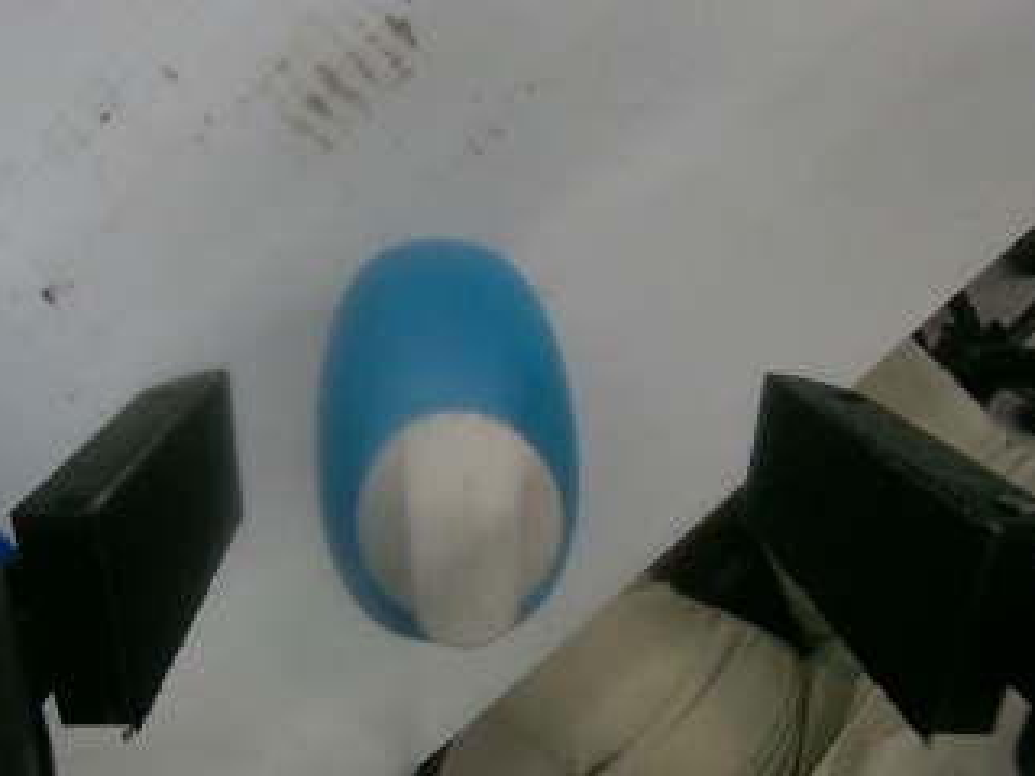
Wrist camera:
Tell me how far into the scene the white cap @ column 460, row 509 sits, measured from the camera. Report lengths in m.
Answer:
0.105 metres.
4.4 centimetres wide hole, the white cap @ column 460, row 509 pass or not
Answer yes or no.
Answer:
Yes.
